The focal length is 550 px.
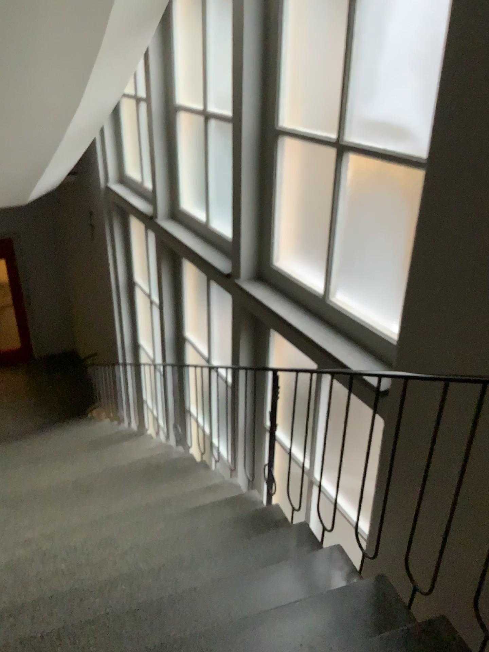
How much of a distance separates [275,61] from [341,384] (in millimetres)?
1961

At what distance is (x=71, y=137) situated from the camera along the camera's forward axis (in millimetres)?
4684

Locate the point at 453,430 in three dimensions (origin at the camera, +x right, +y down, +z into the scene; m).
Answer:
(0.80, 0.43, 2.09)

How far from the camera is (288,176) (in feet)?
11.5

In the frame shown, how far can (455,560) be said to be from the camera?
2.18 metres

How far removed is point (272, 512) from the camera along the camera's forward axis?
2994mm

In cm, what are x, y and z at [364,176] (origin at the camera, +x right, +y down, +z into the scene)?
(58, -69, 263)

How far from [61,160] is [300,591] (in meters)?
4.14

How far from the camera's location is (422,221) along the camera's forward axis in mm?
2008

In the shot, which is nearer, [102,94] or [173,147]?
[102,94]

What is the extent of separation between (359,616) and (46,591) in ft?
4.43

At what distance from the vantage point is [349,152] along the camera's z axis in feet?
8.82

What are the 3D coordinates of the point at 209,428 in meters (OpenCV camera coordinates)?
(-0.26, 0.82, 4.11)

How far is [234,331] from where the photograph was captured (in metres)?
4.02

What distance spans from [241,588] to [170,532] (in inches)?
31.0

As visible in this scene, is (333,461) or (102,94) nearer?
(333,461)

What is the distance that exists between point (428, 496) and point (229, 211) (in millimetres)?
2725

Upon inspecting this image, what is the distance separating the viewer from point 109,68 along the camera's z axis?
3715 millimetres

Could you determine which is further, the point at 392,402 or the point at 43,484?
the point at 43,484

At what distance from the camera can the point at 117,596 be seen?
2.20m

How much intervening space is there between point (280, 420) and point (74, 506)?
5.28ft

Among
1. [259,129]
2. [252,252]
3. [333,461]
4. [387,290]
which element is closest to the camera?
[333,461]

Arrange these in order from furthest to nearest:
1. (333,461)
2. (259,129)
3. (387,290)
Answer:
(259,129) → (387,290) → (333,461)
